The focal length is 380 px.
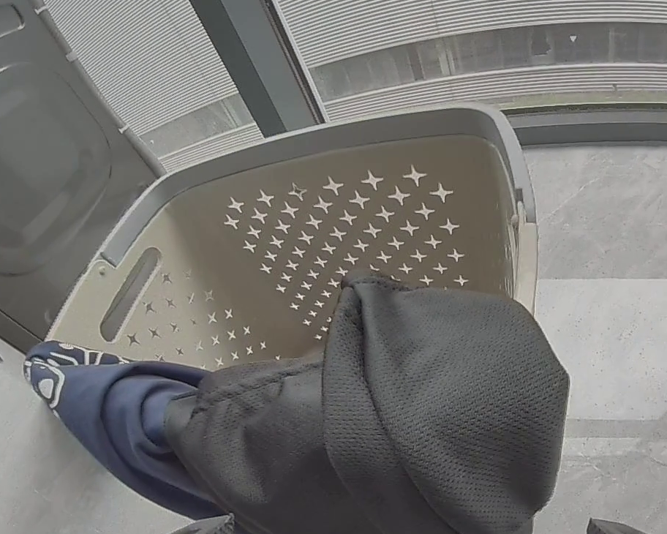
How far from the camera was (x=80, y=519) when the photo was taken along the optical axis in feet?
1.94

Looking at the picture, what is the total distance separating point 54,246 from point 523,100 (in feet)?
3.12

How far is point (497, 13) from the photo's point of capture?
0.68m

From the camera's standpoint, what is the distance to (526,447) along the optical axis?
106 millimetres

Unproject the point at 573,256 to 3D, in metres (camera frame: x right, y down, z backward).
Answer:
(0.388, -0.029, -0.549)

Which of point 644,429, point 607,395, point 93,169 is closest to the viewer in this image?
point 644,429

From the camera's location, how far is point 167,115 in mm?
1050

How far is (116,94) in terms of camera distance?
1.04 meters

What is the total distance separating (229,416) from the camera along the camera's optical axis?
16.2 cm

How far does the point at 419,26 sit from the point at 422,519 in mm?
898

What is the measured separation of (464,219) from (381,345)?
0.23 meters

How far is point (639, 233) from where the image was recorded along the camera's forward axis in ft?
1.72

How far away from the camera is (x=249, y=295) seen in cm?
51.1

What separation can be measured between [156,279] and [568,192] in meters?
0.71

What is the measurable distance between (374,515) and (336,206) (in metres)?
0.30

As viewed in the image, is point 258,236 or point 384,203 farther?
point 258,236

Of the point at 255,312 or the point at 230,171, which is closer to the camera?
the point at 230,171

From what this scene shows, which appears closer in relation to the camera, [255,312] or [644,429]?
[644,429]

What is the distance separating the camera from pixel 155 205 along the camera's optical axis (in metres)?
0.41

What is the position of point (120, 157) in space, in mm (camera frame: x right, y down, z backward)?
(-369, -195, -628)

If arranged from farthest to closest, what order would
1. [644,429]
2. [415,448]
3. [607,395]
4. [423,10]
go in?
[423,10]
[607,395]
[644,429]
[415,448]

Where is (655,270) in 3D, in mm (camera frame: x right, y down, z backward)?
(499, -13, -468)

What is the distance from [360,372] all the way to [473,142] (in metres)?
0.21
